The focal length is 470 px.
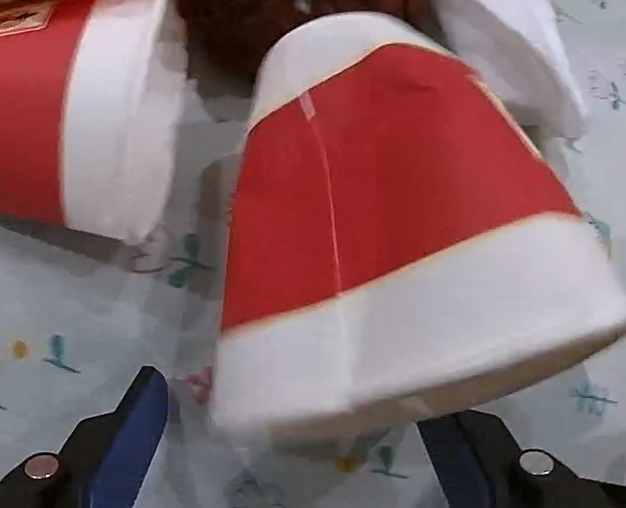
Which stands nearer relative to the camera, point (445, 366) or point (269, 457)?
point (445, 366)

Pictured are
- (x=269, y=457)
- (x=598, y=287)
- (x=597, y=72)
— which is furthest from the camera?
(x=597, y=72)

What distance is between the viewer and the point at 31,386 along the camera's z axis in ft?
0.37

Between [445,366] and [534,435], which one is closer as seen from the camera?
[445,366]

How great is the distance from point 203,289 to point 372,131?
2.69 inches

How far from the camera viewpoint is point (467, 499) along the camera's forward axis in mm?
80

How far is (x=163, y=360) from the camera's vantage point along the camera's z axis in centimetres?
12.1

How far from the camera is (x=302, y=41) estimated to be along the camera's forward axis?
0.10m

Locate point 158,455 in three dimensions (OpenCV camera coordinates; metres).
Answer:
(-0.041, 0.055, 0.115)

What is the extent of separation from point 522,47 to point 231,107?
0.301 ft

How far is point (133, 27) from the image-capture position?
0.316ft

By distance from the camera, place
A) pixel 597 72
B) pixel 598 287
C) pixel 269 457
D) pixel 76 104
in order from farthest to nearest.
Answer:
1. pixel 597 72
2. pixel 269 457
3. pixel 76 104
4. pixel 598 287

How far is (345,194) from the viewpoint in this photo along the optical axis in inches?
3.16

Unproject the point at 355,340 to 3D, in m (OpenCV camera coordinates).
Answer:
(0.006, 0.013, 0.070)

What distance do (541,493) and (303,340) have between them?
0.05m

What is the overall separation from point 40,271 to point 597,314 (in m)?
0.13

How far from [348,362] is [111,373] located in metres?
0.08

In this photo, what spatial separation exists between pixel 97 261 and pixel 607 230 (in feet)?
0.58

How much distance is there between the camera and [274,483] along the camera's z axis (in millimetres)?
118

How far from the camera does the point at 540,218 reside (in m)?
0.07

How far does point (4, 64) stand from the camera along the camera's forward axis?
0.09 meters

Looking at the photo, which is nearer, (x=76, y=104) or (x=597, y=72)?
(x=76, y=104)

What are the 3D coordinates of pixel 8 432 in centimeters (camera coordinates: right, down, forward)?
(-8.6, 5.2, 10.8)
